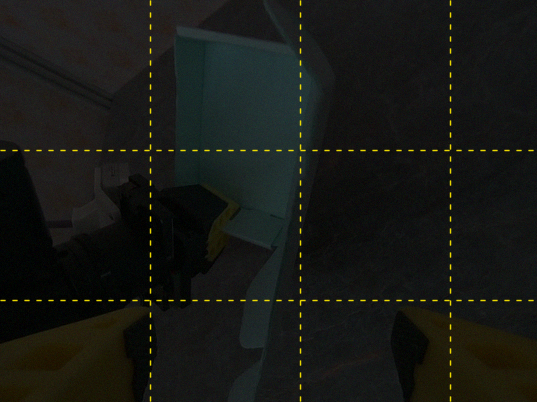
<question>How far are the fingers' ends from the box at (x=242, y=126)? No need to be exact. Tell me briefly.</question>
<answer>The gap between the jaw tips and the box at (x=242, y=126) is about 21 centimeters.</answer>
